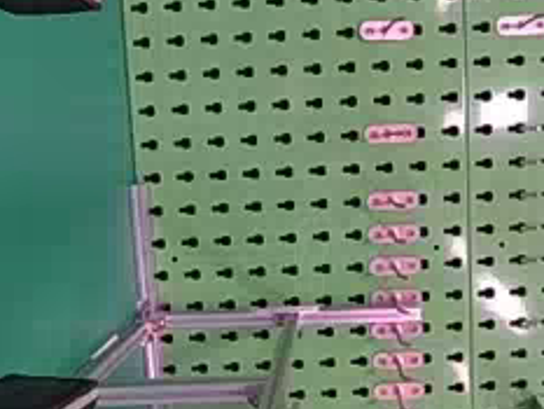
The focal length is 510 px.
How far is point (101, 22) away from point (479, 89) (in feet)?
1.75

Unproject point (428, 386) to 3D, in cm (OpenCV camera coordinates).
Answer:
(24.7, 28.7, 77.3)

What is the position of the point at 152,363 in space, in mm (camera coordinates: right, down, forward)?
(-179, 243, 806)

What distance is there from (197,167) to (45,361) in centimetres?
33.0

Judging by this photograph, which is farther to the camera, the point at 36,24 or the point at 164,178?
the point at 164,178

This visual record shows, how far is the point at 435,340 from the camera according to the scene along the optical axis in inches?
29.77

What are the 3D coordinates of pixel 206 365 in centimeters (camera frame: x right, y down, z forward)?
(-9.9, 25.1, 80.9)

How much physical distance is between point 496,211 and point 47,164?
594 millimetres

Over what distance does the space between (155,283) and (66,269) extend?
0.712 ft

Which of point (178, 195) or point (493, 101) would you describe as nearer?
point (493, 101)

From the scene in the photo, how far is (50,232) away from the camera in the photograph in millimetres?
567

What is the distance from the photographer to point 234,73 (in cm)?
74.7

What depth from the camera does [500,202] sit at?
71.8 centimetres

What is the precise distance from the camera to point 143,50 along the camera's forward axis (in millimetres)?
761

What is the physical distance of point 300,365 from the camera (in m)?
0.79

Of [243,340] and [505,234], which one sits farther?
[243,340]

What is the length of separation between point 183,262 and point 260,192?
0.525ft

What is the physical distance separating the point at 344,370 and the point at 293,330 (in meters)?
0.16

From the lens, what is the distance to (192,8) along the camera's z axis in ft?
2.44

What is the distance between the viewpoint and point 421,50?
0.71 m

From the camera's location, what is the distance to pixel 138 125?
0.78 m
